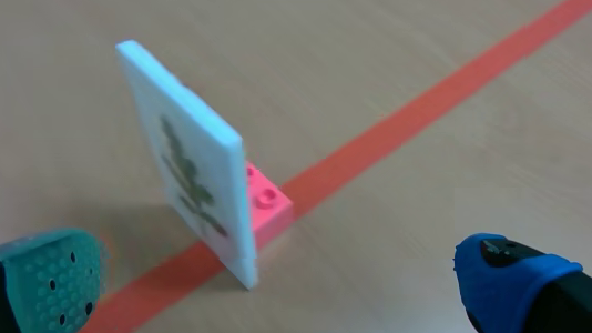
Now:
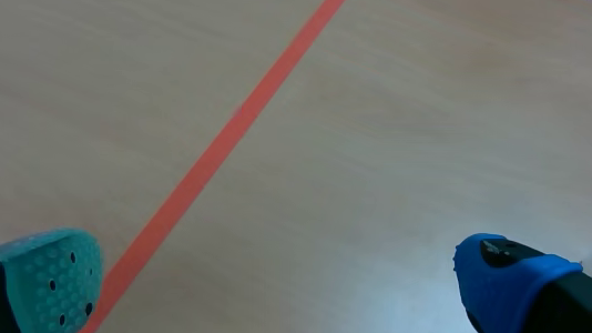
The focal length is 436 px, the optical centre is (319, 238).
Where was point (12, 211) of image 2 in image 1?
out of view
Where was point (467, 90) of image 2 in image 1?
out of view
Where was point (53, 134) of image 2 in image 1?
[100, 77]
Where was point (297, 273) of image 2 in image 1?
out of view
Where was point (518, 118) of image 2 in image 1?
out of view
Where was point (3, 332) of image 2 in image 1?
on the gripper
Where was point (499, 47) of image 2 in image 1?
out of view
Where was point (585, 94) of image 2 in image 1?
out of view
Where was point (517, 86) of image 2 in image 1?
out of view
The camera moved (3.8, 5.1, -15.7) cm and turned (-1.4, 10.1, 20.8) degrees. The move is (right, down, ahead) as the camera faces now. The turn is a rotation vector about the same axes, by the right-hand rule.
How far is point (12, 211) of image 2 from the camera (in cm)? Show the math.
In image 1: out of view, so can't triangulate
Depth by eye ≈ 34.1 cm
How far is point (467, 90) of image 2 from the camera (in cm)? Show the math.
In image 1: out of view, so can't triangulate
Depth by eye ≈ 43.7 cm
